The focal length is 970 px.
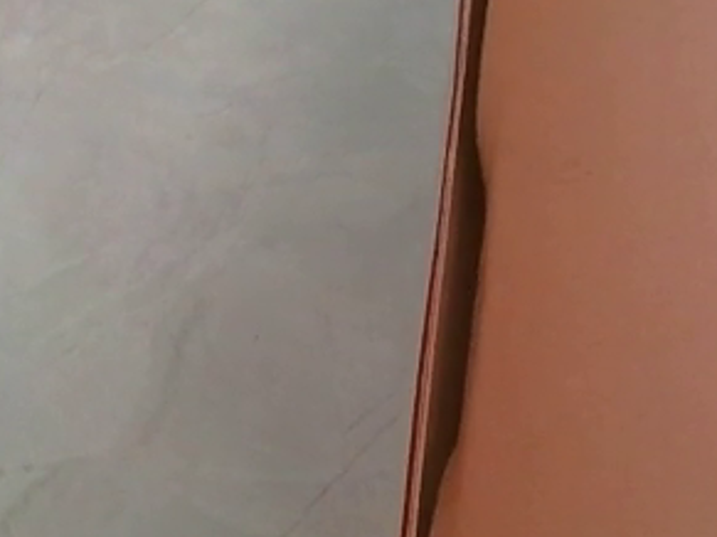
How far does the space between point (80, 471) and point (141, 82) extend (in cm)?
12.8

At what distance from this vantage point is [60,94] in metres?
0.31

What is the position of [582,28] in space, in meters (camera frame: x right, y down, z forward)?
(0.030, -0.032, 0.133)

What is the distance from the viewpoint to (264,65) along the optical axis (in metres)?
0.30

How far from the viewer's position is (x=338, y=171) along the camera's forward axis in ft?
0.89

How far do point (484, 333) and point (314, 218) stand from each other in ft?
0.49

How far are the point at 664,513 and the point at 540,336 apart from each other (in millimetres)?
26

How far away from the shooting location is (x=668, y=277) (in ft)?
0.36

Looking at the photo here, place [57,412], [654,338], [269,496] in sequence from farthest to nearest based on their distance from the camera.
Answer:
[57,412] > [269,496] > [654,338]

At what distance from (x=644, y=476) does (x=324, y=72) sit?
213 millimetres

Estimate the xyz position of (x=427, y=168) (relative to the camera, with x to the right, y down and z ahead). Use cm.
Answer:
(1.9, -2.6, 26.5)

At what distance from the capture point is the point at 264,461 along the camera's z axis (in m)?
0.23

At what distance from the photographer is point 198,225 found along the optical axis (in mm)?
272

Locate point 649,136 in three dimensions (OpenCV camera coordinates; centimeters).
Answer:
(3.5, -1.6, 11.9)

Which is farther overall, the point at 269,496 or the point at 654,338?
the point at 269,496

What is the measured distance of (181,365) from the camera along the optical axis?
0.25 m

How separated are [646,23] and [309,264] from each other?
0.463 feet

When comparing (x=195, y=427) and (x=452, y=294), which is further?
(x=195, y=427)

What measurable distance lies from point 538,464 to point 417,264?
144mm

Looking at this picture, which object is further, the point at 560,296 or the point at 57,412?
the point at 57,412

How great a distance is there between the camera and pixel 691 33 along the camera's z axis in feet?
0.40

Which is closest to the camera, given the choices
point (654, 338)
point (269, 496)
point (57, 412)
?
point (654, 338)

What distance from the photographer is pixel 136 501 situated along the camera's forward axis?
0.750 ft
